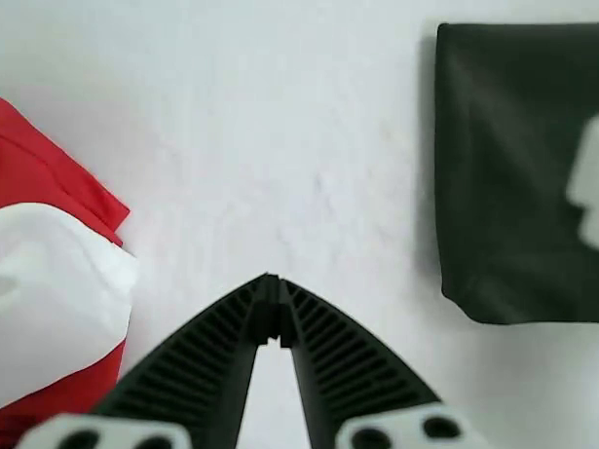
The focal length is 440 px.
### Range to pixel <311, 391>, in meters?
0.090 m.

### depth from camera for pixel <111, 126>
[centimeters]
23.8 cm.

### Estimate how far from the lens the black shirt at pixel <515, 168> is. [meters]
0.237 m.

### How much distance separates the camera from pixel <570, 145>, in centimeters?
23.7 cm.

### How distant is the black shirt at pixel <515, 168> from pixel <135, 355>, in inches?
9.3 in.

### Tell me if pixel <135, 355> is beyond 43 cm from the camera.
No.

